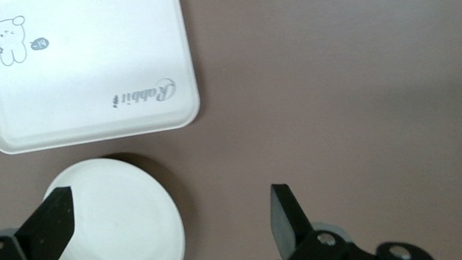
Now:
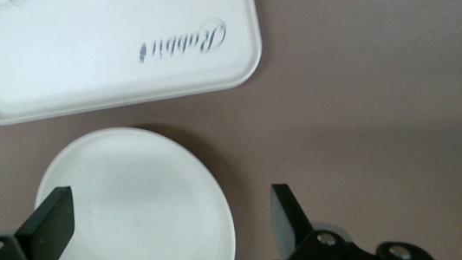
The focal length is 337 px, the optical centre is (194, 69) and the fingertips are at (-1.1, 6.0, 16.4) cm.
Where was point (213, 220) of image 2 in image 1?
[170, 221]
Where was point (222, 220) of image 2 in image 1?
[176, 221]
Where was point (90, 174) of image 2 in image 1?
[80, 190]
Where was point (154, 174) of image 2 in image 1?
[126, 190]
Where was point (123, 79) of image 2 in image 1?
[102, 120]
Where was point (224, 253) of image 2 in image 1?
[178, 244]
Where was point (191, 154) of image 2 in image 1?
[151, 177]
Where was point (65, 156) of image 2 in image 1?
[60, 178]
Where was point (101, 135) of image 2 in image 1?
[87, 163]
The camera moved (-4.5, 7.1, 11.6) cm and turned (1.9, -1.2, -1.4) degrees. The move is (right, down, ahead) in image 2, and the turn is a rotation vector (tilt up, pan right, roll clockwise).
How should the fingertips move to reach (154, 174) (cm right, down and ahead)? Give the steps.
In image 1: (126, 190)
Lens distortion: small
With the camera's turn undone = (126, 190) rotated by (-1.9, 1.2, 1.4) degrees = (129, 201)
Disparity in y = 201 - 174 = 27 px
Pixels from centre = 201 - 69 = 132 px
Depth = (focal length · move down - pixels from centre · move ahead) / disparity = (337 · 7.1 - 132 · 11.6) / 27 = (2392.7 - 1531.2) / 27 = 861.5 / 27 = 31.9 cm
Right of the camera ≈ -3.8 cm
Down from the camera ≈ 10.1 cm
From the fingertips = (right, down, depth) - fingertips = (-3.8, 10.1, 31.9) - (-1.1, 6.0, 16.4) = (-2.7, 4.1, 15.5) cm
Between the fingers? no
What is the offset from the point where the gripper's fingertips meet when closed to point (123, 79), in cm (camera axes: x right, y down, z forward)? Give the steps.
In image 1: (102, 120)
Lens distortion: small
With the camera's turn undone = (102, 120) rotated by (-1.9, 1.2, 1.4) degrees = (108, 129)
Disparity in y = 129 - 79 = 50 px
Pixels from centre = 129 - 69 = 60 px
Depth = (focal length · move down - pixels from centre · move ahead) / disparity = (337 · 7.1 - 60 · 11.6) / 50 = (2392.7 - 696) / 50 = 1696.7 / 50 = 33.9 cm
Right of the camera = (x - centre x) · depth / focal length = (123 - 194) · 33.9 / 337 = -7.1 cm
Down from the camera = (y - centre y) · depth / focal length = (79 - 69) · 33.9 / 337 = 1.0 cm
From the fingertips = (right, down, depth) - fingertips = (-7.1, 1.0, 33.9) - (-1.1, 6.0, 16.4) = (-6.0, -5.0, 17.5) cm
Between the fingers? no
